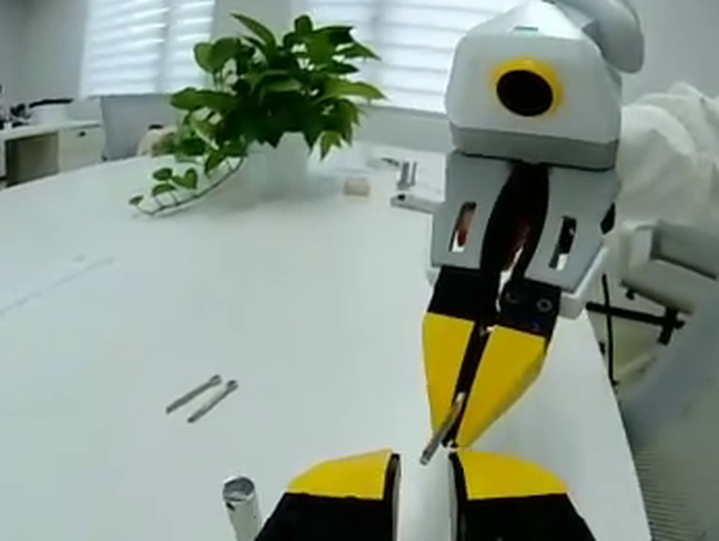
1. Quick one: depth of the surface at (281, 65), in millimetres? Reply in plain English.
The distance from the camera to the surface at (281, 65) is 778 millimetres.
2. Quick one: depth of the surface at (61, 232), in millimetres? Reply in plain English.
The distance from the camera to the surface at (61, 232) is 557 millimetres.
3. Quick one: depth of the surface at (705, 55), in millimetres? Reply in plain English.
The distance from the camera to the surface at (705, 55) is 1578 millimetres.
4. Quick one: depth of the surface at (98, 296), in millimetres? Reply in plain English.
The distance from the camera to the surface at (98, 296) is 402 millimetres.
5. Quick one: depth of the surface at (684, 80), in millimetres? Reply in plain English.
The distance from the camera to the surface at (684, 80) is 1672 millimetres.
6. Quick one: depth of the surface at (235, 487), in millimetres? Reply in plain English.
The distance from the camera to the surface at (235, 487) is 151 millimetres.
